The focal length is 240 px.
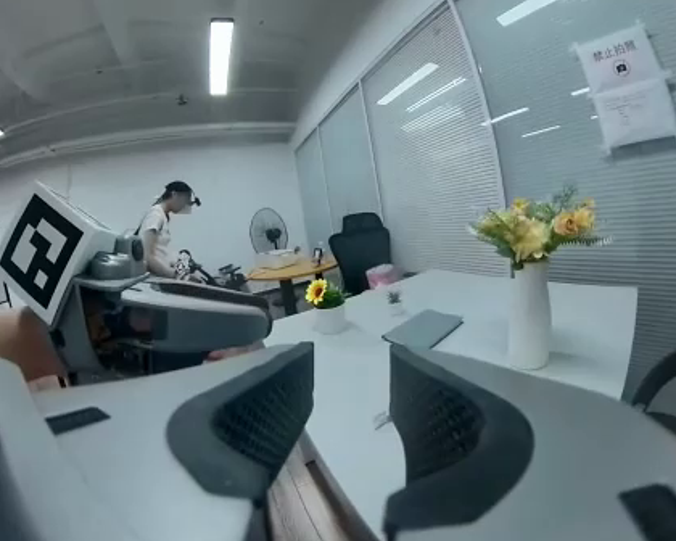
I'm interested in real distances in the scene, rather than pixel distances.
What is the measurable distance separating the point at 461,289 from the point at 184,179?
3.796 meters

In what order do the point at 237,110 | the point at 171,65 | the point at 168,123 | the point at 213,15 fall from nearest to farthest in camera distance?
the point at 213,15 → the point at 171,65 → the point at 168,123 → the point at 237,110

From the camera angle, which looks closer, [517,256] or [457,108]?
[517,256]

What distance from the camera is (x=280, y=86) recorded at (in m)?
2.965

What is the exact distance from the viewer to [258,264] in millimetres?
2450

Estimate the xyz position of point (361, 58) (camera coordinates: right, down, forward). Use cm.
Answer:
(19.6, -192.9, 170.4)

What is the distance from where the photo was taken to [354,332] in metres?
0.796

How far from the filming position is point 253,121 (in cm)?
318.0

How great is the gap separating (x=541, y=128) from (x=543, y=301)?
0.987 m

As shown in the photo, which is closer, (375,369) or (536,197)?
(375,369)

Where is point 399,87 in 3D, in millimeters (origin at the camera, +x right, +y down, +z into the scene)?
(461, -1359, 1461)

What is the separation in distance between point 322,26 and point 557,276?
3.467m

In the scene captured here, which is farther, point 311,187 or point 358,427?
point 311,187

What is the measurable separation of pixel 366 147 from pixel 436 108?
85.0 cm

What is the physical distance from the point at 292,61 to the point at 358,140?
2.032m

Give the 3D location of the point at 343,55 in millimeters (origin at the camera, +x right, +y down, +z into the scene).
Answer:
(31, -2204, 1911)

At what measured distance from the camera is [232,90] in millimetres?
2693

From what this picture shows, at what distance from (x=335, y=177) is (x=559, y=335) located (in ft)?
8.482

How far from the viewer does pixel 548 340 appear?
41.1 cm

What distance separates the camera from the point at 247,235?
11.703 feet

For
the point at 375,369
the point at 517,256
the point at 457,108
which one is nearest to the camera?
the point at 517,256

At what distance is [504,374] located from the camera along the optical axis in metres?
0.072

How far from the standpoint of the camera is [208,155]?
3.222 m
